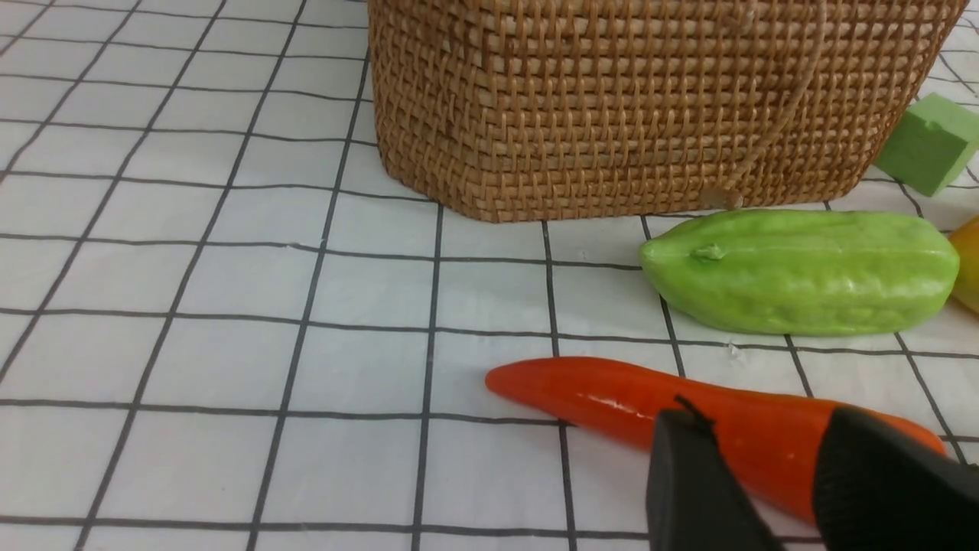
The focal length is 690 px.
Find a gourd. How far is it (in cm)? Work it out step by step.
Position in the image: (776, 272)
Endpoints: (797, 333), (800, 210)
Size in pixels = sqrt((800 - 797)**2 + (333 - 210)**2) = 123 px
Real size ~ 4.6 cm
Depth = focal length * real size / size in pixels = 690 * 4.6 / 123 = 25.8 cm
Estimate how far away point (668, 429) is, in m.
0.104
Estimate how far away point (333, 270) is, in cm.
27.9
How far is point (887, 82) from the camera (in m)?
0.293
